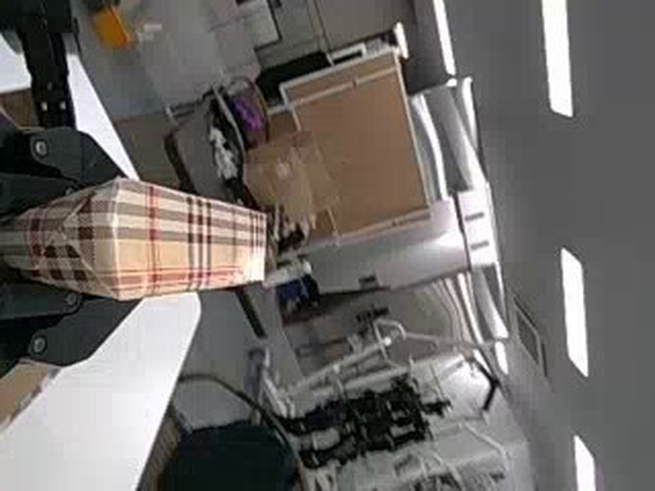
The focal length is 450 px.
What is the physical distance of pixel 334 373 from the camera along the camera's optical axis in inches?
141.75

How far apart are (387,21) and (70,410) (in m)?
6.66

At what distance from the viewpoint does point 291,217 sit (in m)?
1.97

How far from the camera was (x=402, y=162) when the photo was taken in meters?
3.64

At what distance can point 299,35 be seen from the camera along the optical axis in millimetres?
6205

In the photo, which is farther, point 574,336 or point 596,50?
point 574,336

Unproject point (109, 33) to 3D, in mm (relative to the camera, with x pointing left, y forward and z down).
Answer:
(1319, 2656, -1285)

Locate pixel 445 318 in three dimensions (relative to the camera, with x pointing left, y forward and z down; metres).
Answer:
(-1.453, 5.502, 0.898)

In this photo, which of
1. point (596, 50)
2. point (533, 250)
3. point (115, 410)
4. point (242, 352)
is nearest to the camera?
point (115, 410)

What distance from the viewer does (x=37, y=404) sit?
1.507 feet

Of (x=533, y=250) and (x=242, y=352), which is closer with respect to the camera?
(x=242, y=352)

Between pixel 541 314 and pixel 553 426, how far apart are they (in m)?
1.66

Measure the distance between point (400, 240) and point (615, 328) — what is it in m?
3.01

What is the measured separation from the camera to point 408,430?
10.170ft

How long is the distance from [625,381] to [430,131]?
8.452 ft

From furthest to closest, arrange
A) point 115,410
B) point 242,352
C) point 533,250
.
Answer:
point 533,250, point 242,352, point 115,410

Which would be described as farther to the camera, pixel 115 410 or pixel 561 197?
pixel 561 197

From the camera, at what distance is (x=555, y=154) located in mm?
3402

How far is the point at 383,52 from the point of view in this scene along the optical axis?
3249 mm

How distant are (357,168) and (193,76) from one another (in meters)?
1.44

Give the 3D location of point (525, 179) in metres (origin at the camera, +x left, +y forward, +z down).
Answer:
(-1.844, 4.146, -0.622)

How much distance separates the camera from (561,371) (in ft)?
15.19

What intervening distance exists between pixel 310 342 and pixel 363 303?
0.71 meters
